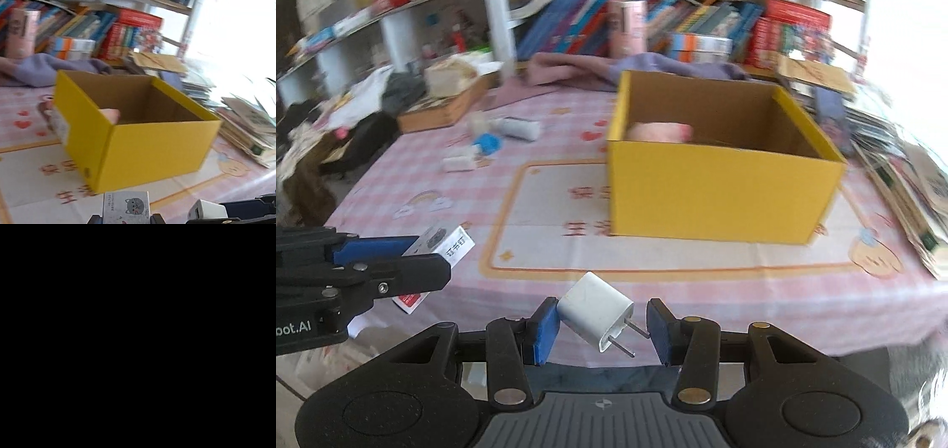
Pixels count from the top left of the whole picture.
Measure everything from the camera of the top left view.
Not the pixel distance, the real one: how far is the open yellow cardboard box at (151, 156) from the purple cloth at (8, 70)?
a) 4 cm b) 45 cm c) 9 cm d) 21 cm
b) 45 cm
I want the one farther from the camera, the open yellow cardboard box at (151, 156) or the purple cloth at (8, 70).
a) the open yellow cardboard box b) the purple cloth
b) the purple cloth
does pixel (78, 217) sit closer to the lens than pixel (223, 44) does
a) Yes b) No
a) Yes
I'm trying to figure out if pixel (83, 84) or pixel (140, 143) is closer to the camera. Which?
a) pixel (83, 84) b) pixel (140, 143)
b) pixel (140, 143)
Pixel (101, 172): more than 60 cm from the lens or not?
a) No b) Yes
a) No
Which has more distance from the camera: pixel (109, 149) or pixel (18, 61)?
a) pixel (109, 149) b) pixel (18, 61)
b) pixel (18, 61)
